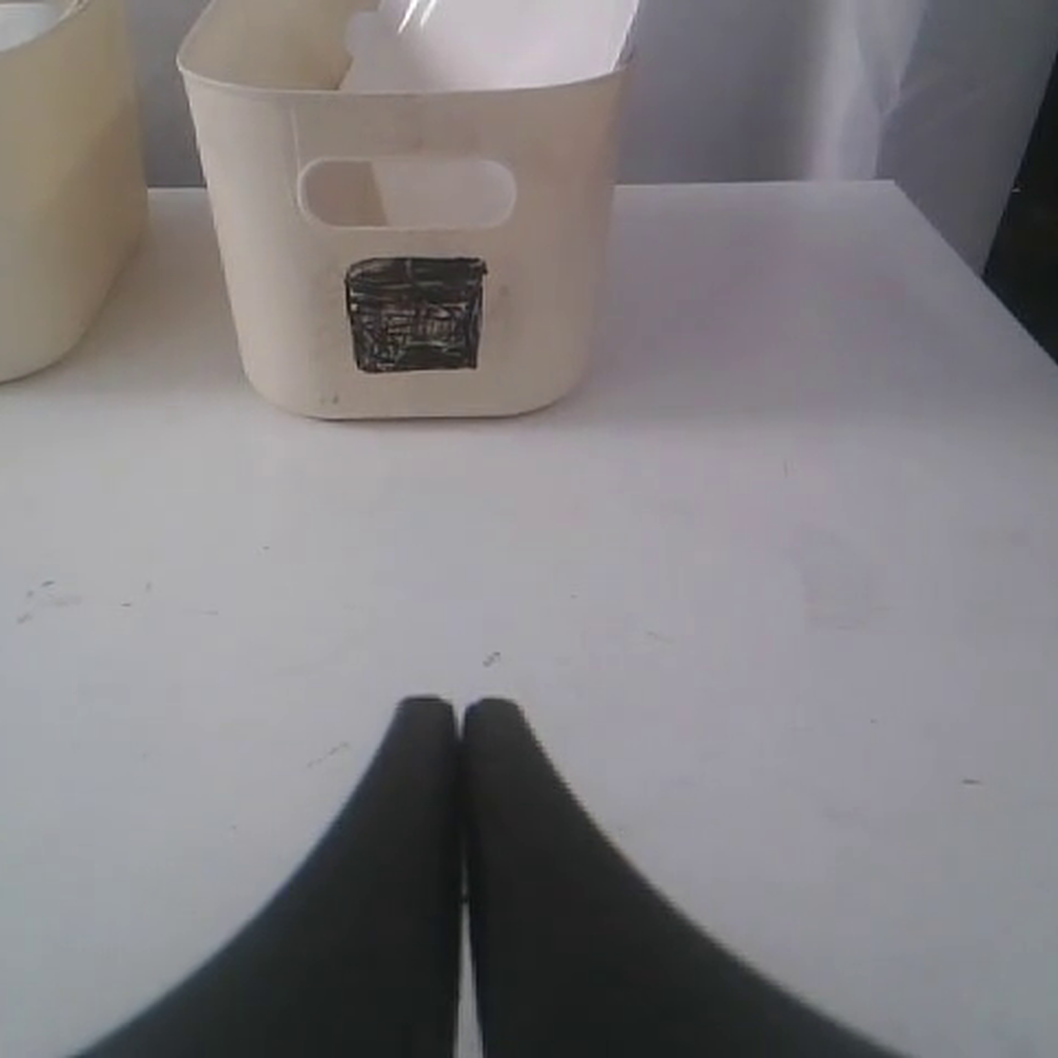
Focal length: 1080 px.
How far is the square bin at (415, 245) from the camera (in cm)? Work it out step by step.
Physical size: about 16.1 cm
Opposite edges: (212, 209), (609, 209)
Size in the image = 609 - 212 = 397 px
Distance from the camera = focal length * physical size / size in the image = 1080 * 16.1 / 397 = 43.8 cm
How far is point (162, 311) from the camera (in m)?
0.597
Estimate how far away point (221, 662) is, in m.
0.371
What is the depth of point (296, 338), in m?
0.465
